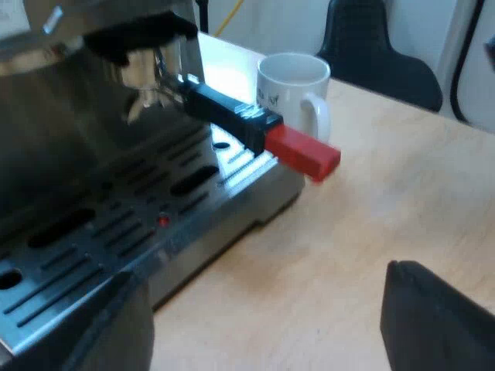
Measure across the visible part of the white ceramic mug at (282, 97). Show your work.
Real span ≈ 7.7 cm
Edge pixels: (256, 97), (325, 97)
Apparent span = 325 - 256 = 69 px
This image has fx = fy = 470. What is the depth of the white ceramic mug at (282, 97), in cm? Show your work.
Depth = focal length × real span / apparent span = 470 × 7.7 / 69 = 52.4 cm
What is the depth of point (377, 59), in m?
1.15
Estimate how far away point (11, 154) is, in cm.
35.5
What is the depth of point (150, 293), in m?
0.34
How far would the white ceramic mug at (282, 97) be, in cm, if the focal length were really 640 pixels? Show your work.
Depth = focal length × real span / apparent span = 640 × 7.7 / 69 = 71.4 cm
